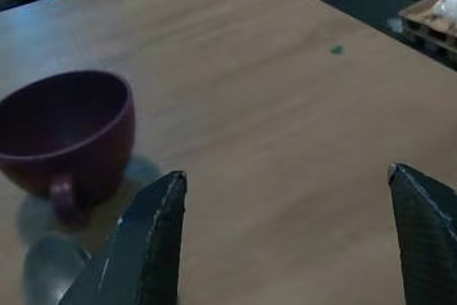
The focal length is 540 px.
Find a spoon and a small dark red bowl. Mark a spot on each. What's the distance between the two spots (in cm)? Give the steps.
Spoon: at (54, 260), depth ≈ 28.4 cm
Small dark red bowl: at (70, 162), depth ≈ 29.8 cm
Offset in the image plane ≈ 5.1 cm
Depth offset = 29.8 - 28.4 = 1.4 cm
Total distance = sqrt(offset in the image plane^2 + depth offset^2) = sqrt(5.1^2 + 1.4^2) = 5.3 cm
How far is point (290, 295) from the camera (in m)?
0.27
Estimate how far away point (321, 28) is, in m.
0.52
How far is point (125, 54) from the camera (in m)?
0.53
